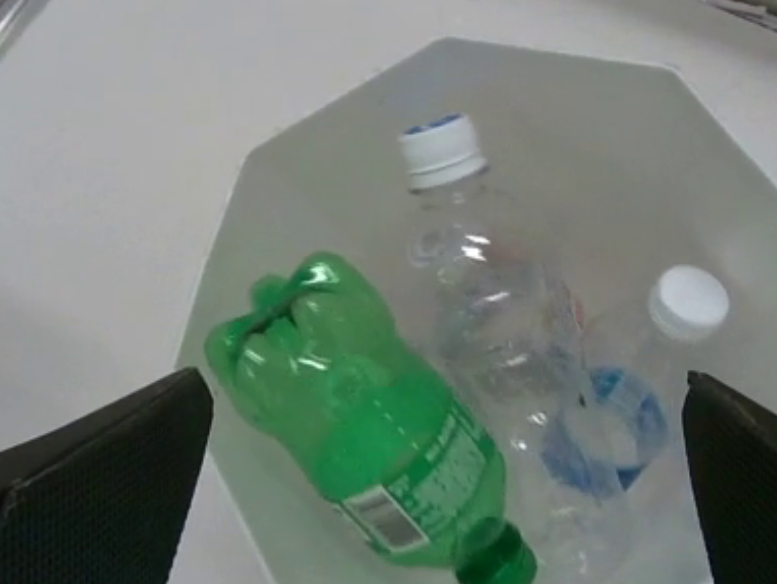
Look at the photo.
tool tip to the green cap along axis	0.033 m.
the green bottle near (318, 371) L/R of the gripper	Left.
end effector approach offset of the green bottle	0.060 m.
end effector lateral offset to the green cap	Right by 0.012 m.
